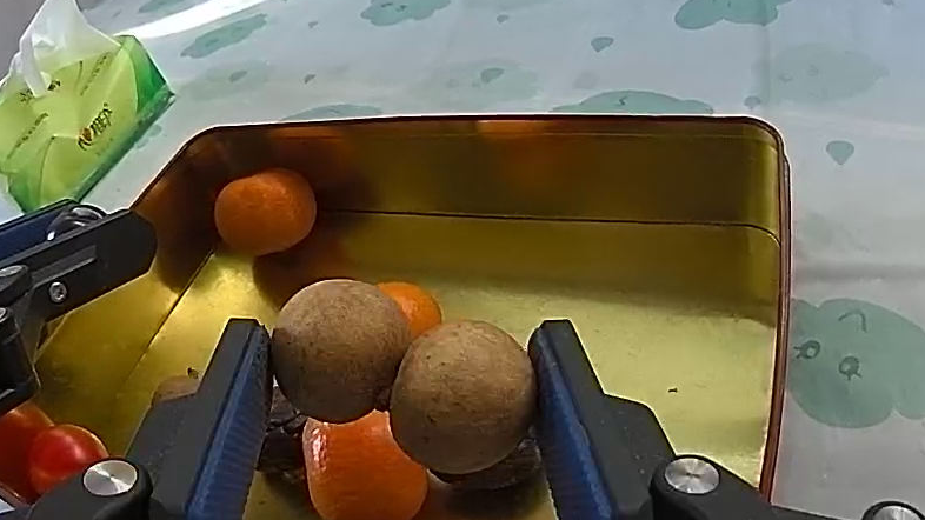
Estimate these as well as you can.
Q: With the gripper opened to 0.03 meters, will the small orange located at (268,211) fit between the fingers? Yes or no?
A: No.
Q: the small orange located at (268,211) or the tray located at (647,233) nearer to camera
A: tray
